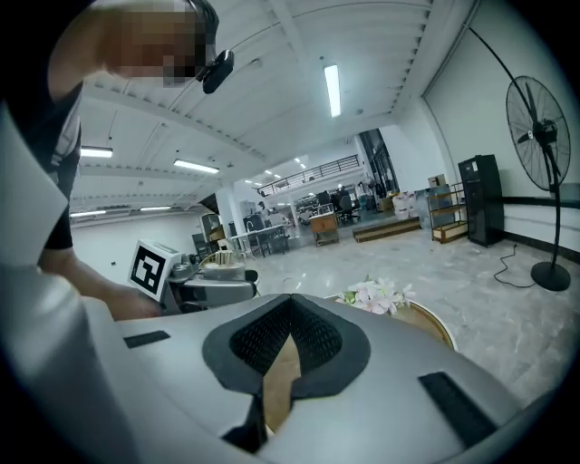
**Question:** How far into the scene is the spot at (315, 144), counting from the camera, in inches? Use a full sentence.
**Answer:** The range from the camera to the spot at (315, 144) is 135.5 in.

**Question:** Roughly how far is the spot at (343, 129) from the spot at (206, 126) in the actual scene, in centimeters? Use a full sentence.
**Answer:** Taking depth into account, the spot at (343, 129) and the spot at (206, 126) are 322.8 cm apart.

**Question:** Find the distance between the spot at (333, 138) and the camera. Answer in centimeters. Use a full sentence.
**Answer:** The spot at (333, 138) sits 323.8 cm from the camera.

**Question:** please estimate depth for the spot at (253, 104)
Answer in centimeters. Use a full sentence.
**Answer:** In this image, the depth of the spot at (253, 104) is roughly 184.0 cm.

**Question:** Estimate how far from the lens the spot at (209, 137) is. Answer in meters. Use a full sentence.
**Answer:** The depth of the spot at (209, 137) is 2.074 m.

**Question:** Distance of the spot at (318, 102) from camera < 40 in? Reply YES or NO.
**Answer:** NO

